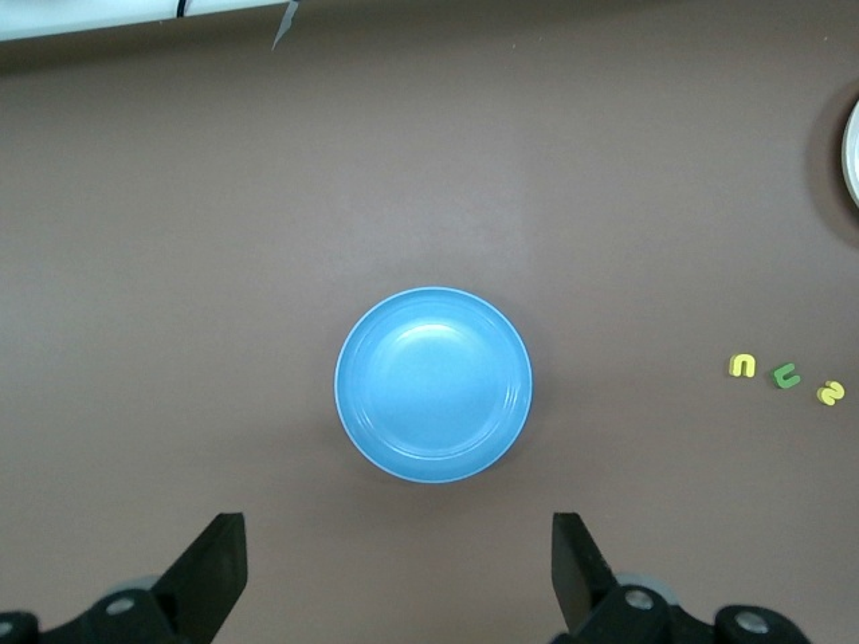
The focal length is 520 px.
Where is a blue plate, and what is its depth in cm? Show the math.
Pixel: (434, 368)
Edges: (364, 315), (502, 454)
Size in pixels = sqrt((502 - 364)^2 + (454 - 315)^2) = 196 px
Real size ≈ 19.8 cm
Distance = focal length * real size / size in pixels = 520 * 19.8 / 196 = 52.5 cm
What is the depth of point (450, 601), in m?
0.552
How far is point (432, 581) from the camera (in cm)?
55.1
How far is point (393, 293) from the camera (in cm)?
54.2
